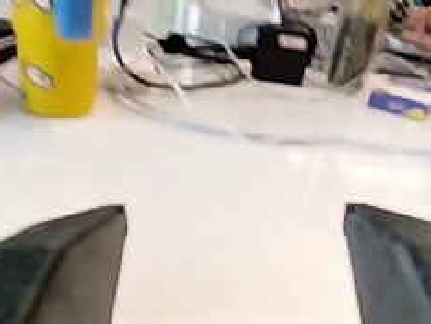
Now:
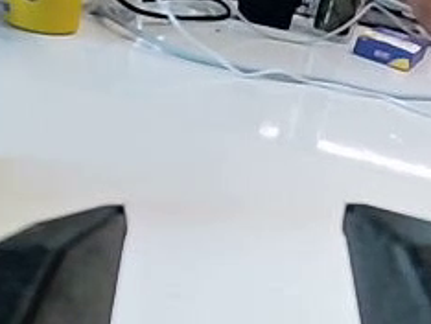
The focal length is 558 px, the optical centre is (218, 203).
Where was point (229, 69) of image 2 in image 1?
[239, 138]
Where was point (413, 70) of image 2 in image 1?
[430, 120]
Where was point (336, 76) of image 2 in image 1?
[350, 134]
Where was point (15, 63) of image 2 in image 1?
[31, 155]
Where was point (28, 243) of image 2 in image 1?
on the gripper
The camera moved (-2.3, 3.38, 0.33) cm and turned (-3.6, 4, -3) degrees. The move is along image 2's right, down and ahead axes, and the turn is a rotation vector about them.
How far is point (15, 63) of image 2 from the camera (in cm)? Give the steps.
In image 1: (31, 155)
Lens distortion: small
With the camera's turn undone = (31, 155) rotated by (3.6, -4, 3) degrees = (-11, 107)
Shift in y = 107 - 63 = 44 px
Pixels from centre = 107 - 203 = -96 px
Depth = (focal length * move down - pixels from centre * move ahead) / shift = (558 * 3.38 - (-96) * 0.33) / 44 = (1886.04 - (-31.68)) / 44 = 1917.72 / 44 = 43.6 cm
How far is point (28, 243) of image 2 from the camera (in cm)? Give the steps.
In image 1: it moves with the camera, so can't triangulate
Depth: about 7.5 cm
